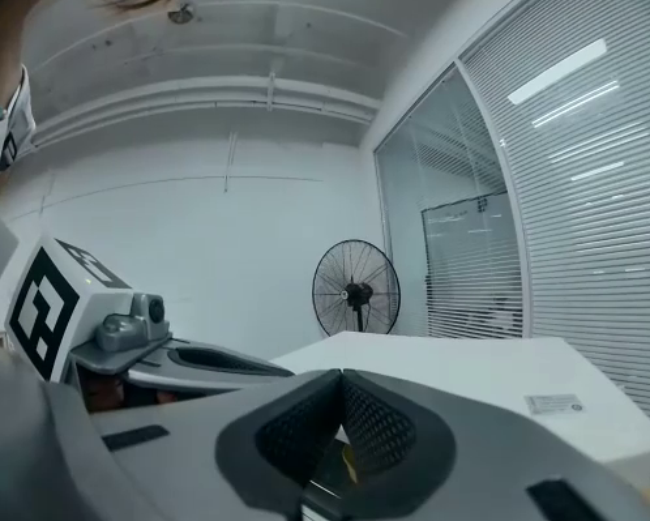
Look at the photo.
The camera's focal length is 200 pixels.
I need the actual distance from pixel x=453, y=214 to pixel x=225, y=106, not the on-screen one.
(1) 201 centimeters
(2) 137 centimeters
(1) 201 centimeters

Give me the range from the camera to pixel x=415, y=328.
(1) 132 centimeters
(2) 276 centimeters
(1) 132 centimeters

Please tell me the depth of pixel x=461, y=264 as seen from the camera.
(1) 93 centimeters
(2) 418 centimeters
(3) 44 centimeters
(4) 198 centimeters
(1) 93 centimeters

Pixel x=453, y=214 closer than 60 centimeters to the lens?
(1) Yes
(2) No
(2) No

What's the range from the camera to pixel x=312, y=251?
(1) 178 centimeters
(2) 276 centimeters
(1) 178 centimeters

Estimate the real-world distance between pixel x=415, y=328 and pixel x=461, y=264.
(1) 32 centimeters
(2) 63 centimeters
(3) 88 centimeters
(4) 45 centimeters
(2) 63 centimeters

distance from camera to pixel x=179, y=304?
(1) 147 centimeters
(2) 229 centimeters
(1) 147 centimeters

